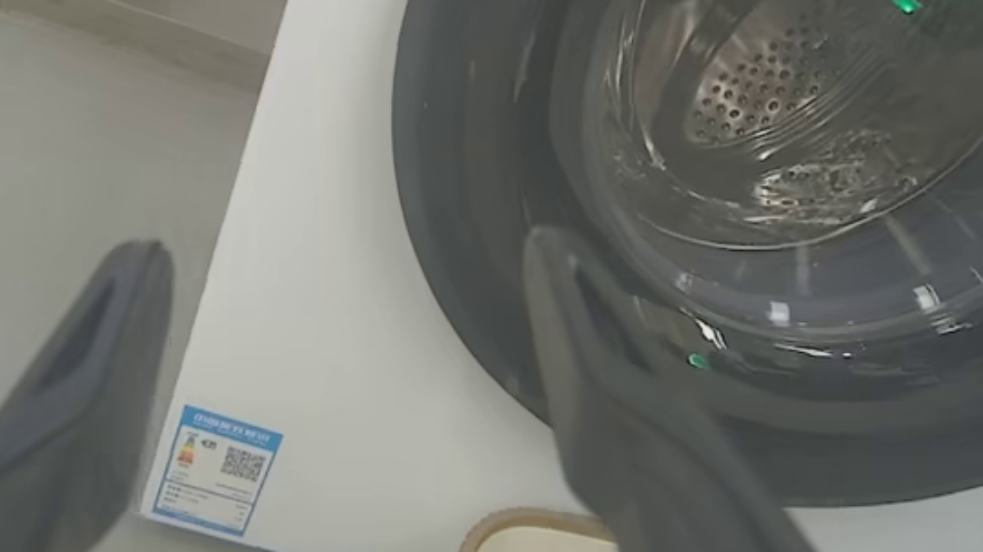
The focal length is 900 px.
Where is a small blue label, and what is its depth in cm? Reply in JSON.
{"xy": [222, 449], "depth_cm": 59.0}
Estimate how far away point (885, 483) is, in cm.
52.5
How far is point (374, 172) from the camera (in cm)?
49.1
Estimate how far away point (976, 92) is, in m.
0.490
